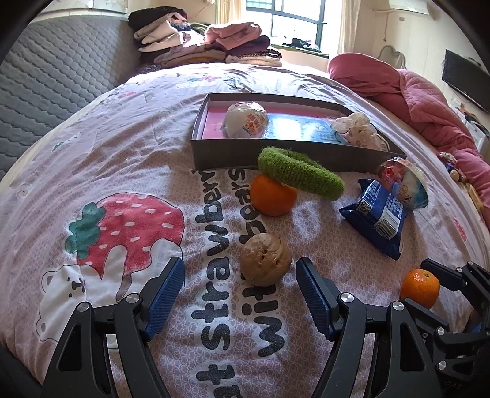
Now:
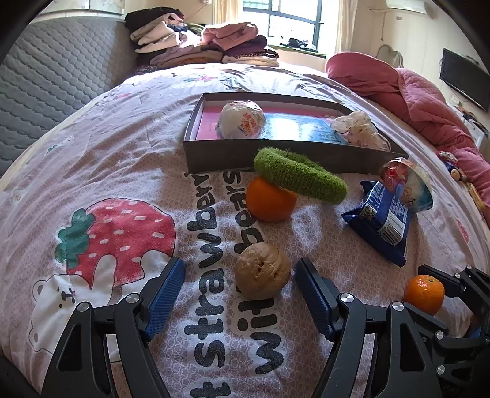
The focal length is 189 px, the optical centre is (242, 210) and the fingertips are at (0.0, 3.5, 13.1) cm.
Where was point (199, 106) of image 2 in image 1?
[204, 106]
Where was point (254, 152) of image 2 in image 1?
[258, 150]
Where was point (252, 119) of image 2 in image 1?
[256, 120]
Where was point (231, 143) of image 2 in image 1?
[236, 142]
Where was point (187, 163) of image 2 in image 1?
[194, 160]
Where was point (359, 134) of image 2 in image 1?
[359, 135]
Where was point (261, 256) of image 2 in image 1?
[264, 244]
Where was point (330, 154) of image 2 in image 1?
[330, 153]
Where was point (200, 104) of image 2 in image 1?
[205, 104]
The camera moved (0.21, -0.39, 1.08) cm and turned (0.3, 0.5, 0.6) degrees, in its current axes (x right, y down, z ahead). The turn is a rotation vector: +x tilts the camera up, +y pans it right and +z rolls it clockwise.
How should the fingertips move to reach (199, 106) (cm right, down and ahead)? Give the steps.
Match in image 1: (204, 106)
Lens distortion: too large to triangulate
Depth ≈ 26.4 cm
Right of the camera ≈ -6.9 cm
Down from the camera ≈ -16.5 cm
Offset = (right, down, depth) - fingertips = (-6.9, -16.5, 26.4) - (0.0, 3.5, 13.1) = (-6.9, -20.0, 13.3) cm
If I closed now, would that point be between the fingertips? no
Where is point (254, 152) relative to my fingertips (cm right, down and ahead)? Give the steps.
Match in image 1: (258, 150)
Lens distortion: small
With the camera's turn undone = (258, 150) rotated by (-0.3, -0.5, -0.6) degrees = (256, 151)
Disparity in x = 256 - 254 = 2 px, too small to triangulate
Depth ≈ 17.1 cm
Right of the camera ≈ 1.2 cm
Down from the camera ≈ -5.4 cm
Offset = (right, down, depth) - fingertips = (1.2, -5.4, 17.1) - (0.0, 3.5, 13.1) = (1.2, -8.9, 4.0) cm
If I closed now, would that point be between the fingertips? no
